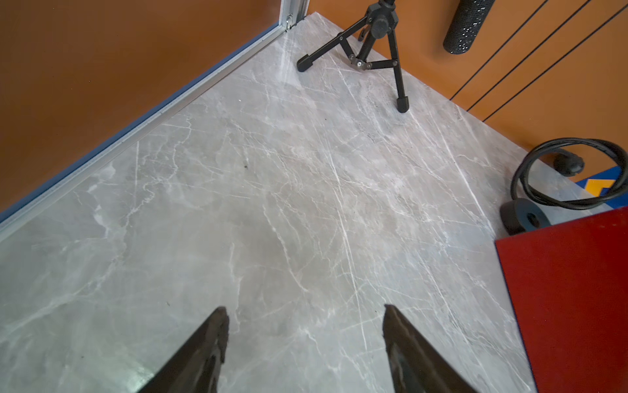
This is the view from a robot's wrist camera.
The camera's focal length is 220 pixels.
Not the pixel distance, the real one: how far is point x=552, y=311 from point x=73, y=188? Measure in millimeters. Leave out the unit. 440
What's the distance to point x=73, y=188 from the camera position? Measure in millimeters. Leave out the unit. 179
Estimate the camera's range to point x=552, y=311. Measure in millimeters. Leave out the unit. 209
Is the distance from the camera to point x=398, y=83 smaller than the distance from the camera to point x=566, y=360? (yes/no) No.
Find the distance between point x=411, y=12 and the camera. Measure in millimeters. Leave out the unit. 347
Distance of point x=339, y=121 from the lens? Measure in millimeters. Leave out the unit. 295
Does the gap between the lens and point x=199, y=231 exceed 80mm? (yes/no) Yes.
